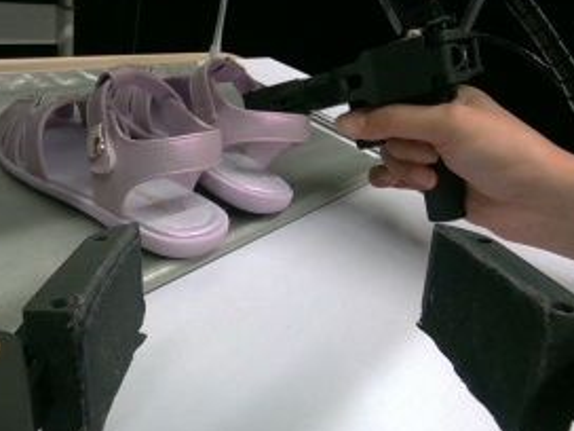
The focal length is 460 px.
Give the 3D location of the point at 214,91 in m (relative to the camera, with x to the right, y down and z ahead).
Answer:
(-0.044, -0.073, 0.271)

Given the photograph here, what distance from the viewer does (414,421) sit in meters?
0.201

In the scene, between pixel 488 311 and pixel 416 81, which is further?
pixel 416 81

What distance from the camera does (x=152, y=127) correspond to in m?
0.255

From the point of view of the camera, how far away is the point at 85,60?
456 mm

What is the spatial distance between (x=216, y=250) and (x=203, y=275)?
0.064ft

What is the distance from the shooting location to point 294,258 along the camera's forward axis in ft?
0.904

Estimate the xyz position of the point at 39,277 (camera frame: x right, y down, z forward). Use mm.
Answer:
(-115, 29, 202)

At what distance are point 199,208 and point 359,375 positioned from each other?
0.388 ft

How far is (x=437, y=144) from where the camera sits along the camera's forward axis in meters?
0.261

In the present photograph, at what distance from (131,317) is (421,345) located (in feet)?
0.618

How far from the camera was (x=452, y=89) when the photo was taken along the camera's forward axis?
0.873 feet

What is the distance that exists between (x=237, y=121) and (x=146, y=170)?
0.247 feet

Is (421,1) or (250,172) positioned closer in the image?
(421,1)

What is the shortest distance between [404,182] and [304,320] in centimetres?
12.5

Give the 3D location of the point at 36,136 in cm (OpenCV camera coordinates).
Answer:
(-14.0, -4.4, 24.4)

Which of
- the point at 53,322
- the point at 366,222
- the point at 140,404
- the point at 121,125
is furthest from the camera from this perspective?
the point at 366,222

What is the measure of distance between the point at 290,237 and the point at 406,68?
0.118 metres

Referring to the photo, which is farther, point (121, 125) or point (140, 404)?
point (121, 125)

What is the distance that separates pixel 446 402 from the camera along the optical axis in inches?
8.48

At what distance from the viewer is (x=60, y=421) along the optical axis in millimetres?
70

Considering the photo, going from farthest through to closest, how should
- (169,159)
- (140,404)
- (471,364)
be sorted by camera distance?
(169,159) > (140,404) > (471,364)

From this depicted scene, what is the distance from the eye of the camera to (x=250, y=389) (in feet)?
0.626
